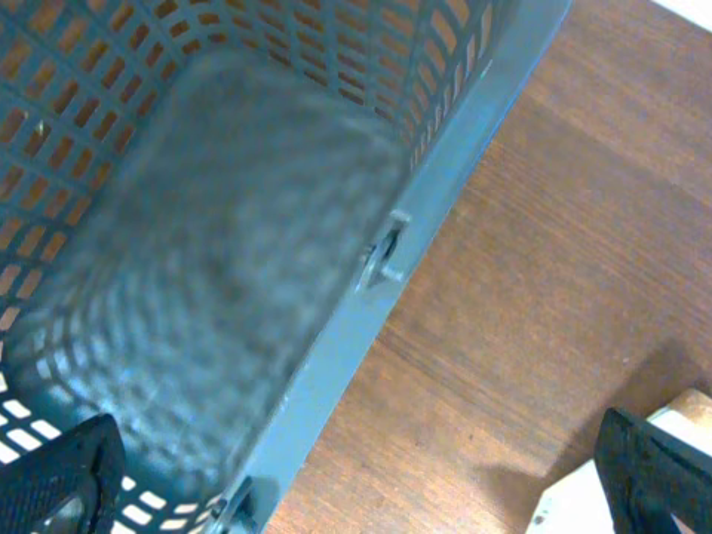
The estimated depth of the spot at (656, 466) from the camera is 8cm.
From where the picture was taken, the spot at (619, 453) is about 9cm away.
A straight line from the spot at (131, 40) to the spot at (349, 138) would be 18cm long.
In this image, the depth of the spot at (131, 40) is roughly 37cm.
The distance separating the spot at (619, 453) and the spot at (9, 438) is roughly 43cm.
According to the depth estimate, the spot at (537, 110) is 45cm from the camera.
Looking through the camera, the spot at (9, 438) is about 36cm away.
